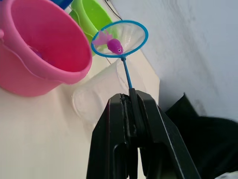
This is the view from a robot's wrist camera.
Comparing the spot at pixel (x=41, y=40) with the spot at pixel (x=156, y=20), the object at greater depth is the spot at pixel (x=156, y=20).
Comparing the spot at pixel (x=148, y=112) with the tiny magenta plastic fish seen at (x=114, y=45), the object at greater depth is the tiny magenta plastic fish seen at (x=114, y=45).
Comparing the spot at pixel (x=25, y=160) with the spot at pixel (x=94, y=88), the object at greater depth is the spot at pixel (x=94, y=88).
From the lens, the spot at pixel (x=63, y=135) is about 0.210 m away.
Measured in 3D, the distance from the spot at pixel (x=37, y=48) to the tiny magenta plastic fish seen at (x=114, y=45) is 0.123 m.
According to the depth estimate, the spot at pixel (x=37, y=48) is 0.223 m from the camera.
